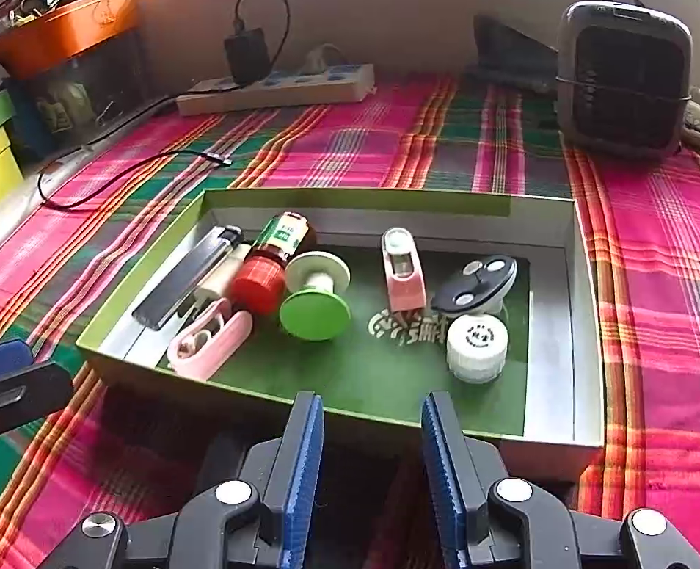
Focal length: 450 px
Input: The point at column 512, row 509 or the point at column 389, row 549: which one is nearer the camera?
Output: point at column 512, row 509
Input: If I'm looking through this camera, how far away is the point at column 313, row 567, in inches?
Output: 5.8
Input: How far is the point at column 389, row 549 away from the point at column 114, row 82, in inches?
Output: 28.9
Input: Next: the point at column 114, row 82 or the point at column 82, row 543, which is closer to the camera?
Output: point at column 82, row 543
Input: Can you tell how far the point at column 599, row 54 is from the camera, in inches?
Output: 11.4
